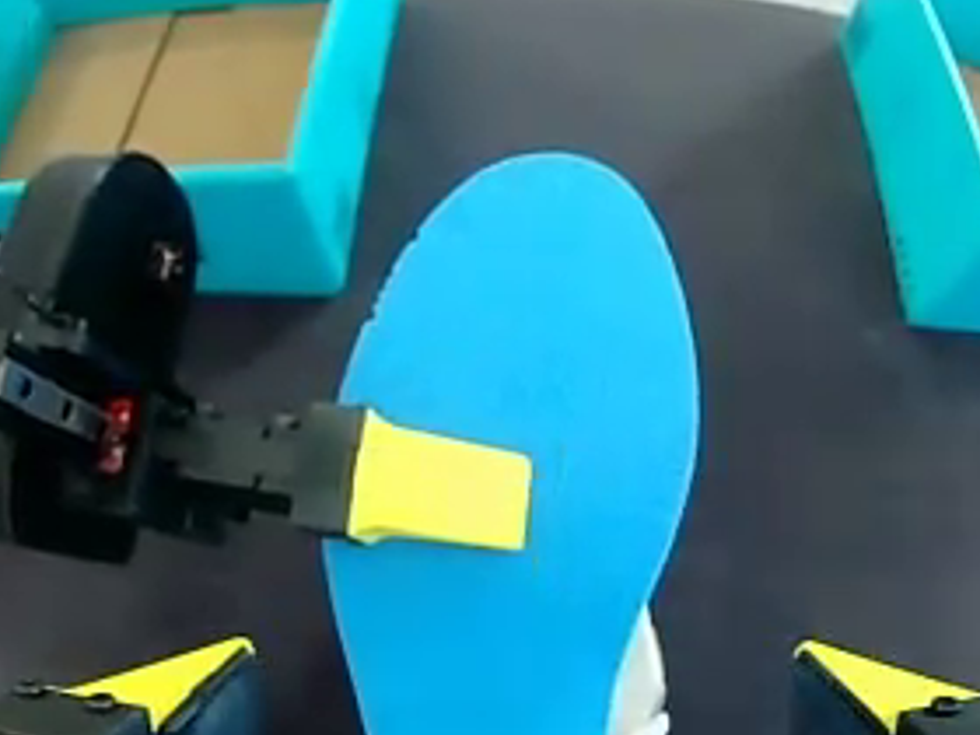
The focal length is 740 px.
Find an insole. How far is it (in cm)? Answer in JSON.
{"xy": [526, 330], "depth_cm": 18.3}
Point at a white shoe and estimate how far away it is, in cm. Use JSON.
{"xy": [642, 684], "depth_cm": 31.3}
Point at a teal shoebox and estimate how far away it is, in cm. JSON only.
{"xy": [201, 33], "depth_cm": 56.1}
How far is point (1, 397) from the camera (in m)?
0.108
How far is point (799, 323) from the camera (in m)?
0.495
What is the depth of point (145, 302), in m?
0.180
